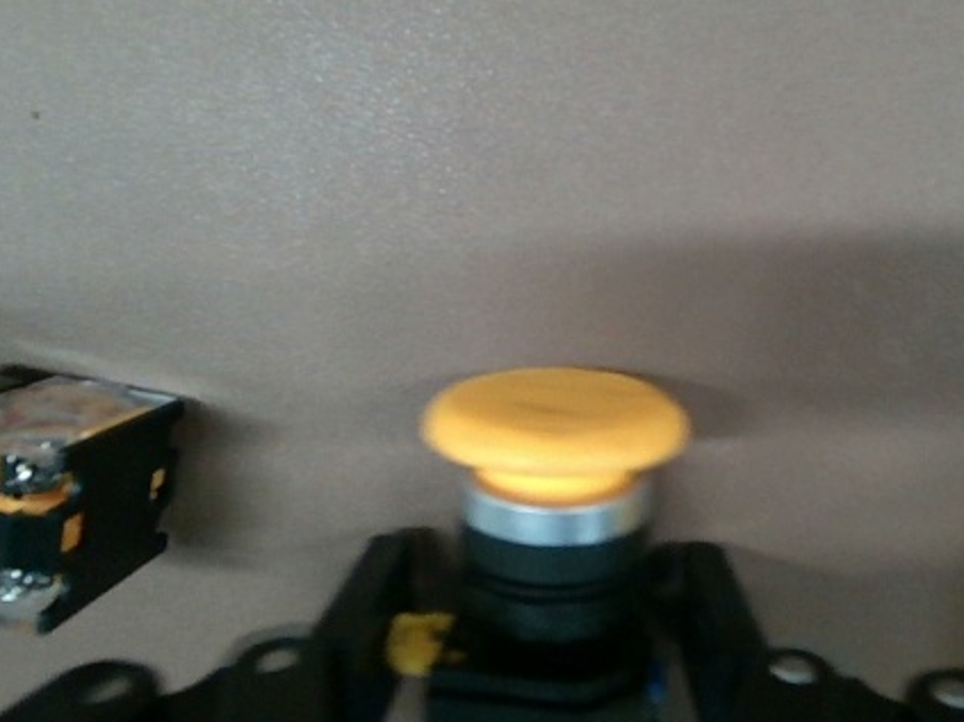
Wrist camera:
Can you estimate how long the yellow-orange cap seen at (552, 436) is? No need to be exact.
38 mm

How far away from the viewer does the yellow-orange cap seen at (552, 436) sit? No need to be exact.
121 mm

